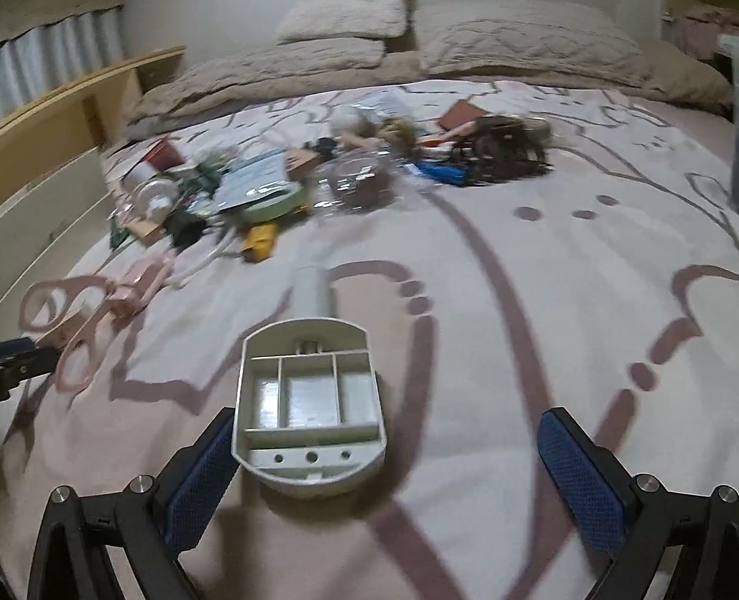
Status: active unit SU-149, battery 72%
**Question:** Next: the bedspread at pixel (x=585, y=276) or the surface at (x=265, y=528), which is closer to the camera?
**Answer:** surface at (x=265, y=528)

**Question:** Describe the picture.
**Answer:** A pale plastic piece with several compartments lies on a patterned bedspread, with pink-handled scissors to the left, a pile of small mixed items behind it, and pillows at the back.

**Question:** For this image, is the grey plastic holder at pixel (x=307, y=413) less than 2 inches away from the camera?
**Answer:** No.

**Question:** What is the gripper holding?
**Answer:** Nothing

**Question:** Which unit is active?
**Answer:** SU-149

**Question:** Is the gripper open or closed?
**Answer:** The gripper is open.

